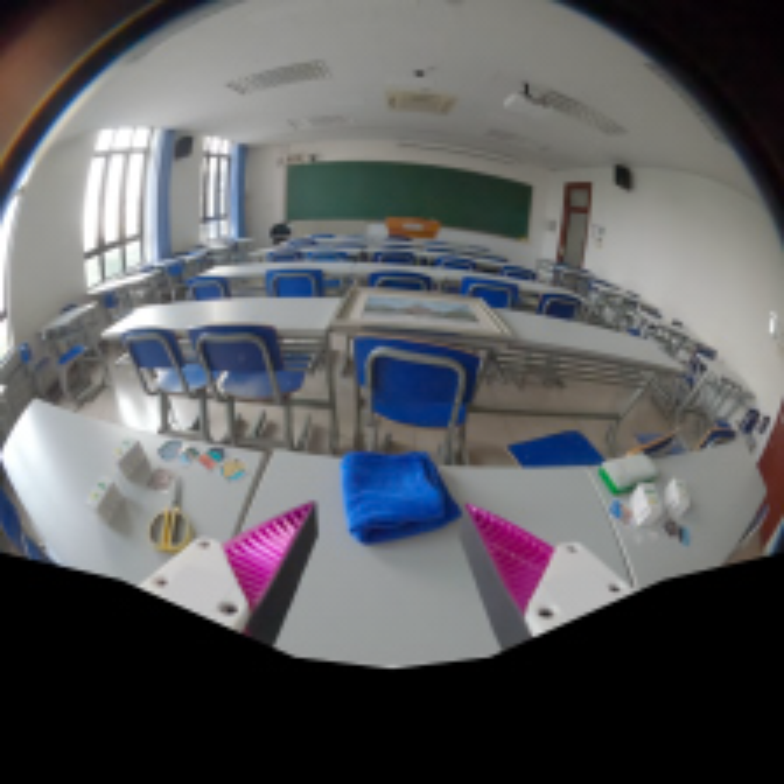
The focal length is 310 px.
The blue towel at (x=386, y=495) measures 0.14 meters across.
Measured from the camera, the blue towel at (x=386, y=495) is 0.41 meters away.
